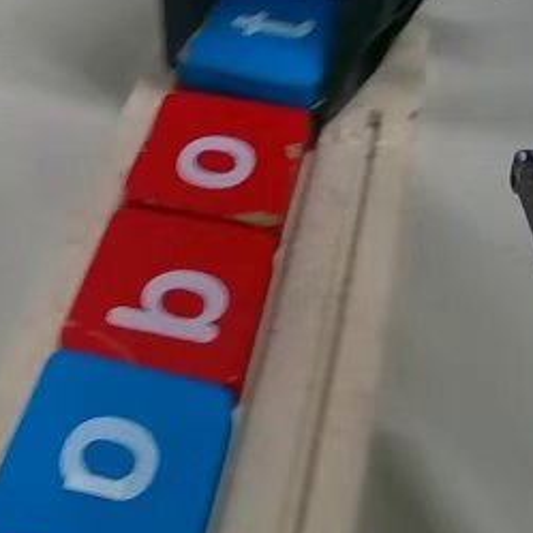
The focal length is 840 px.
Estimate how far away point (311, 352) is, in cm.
13.3
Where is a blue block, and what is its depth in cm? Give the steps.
Position in the image: (105, 482)
Endpoints: (14, 435), (212, 498)
Size in pixels = √((212 - 14)² + (498 - 435)²) = 208 px
Physical size ≈ 3.0 cm
Depth = focal length × physical size / size in pixels = 840 × 3.0 / 208 = 12.1 cm
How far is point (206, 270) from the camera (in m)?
0.139
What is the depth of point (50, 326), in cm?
14.3
